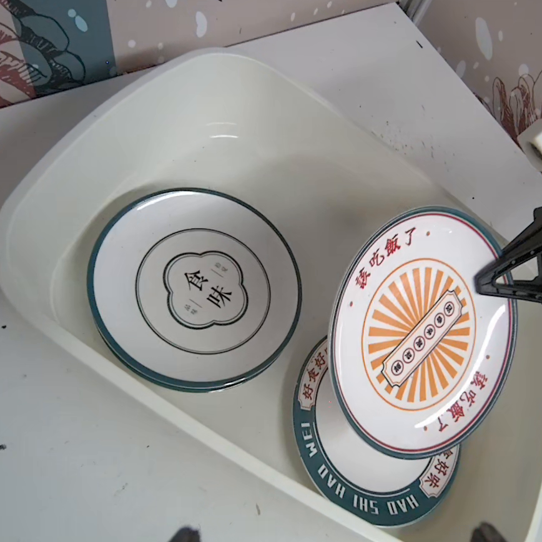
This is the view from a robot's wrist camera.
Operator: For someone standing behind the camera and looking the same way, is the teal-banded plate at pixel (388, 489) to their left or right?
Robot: right
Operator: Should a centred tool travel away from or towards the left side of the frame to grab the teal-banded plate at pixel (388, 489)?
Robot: away from
